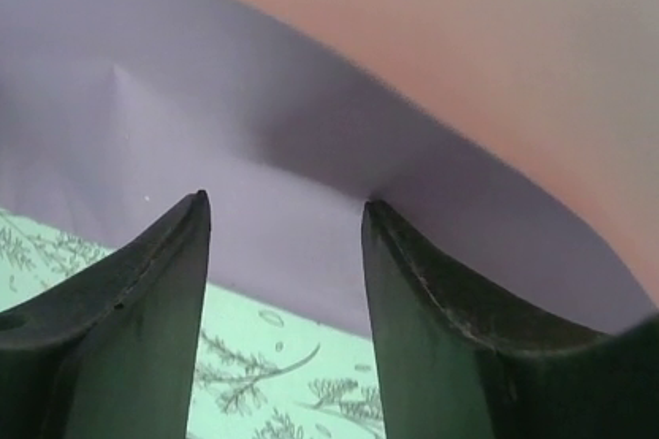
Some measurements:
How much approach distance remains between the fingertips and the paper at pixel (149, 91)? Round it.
2 inches
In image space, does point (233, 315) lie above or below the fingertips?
below
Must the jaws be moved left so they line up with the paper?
yes
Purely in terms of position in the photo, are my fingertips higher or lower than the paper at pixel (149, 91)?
lower
